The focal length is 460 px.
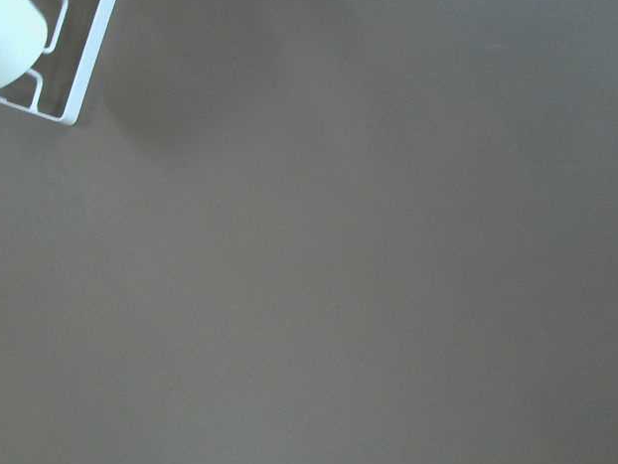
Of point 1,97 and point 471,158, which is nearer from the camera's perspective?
point 471,158

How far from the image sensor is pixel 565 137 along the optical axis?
0.967 feet

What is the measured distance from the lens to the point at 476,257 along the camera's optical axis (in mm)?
293

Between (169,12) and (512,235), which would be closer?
(512,235)

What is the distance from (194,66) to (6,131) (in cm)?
14.5

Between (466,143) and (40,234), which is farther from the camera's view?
(40,234)

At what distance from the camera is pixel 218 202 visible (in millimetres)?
312

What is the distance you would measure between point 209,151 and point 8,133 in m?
0.150

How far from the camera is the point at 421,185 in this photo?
0.299 metres

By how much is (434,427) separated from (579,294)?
0.124 meters

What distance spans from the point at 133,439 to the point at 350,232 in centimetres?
20.1

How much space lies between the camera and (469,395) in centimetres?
28.8

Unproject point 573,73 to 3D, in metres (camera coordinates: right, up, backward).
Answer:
(0.170, 0.102, -0.296)

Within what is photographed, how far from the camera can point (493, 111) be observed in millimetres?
298

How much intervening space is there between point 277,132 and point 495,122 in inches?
5.57

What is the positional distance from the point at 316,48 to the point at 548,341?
0.794 feet

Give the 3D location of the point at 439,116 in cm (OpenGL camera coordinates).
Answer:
(8.5, 7.5, -30.0)

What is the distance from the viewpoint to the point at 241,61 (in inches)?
12.44

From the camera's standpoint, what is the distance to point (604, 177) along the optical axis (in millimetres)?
291

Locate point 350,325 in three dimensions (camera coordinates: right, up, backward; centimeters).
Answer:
(2.7, -6.0, -29.8)

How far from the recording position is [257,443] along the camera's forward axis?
0.987 ft
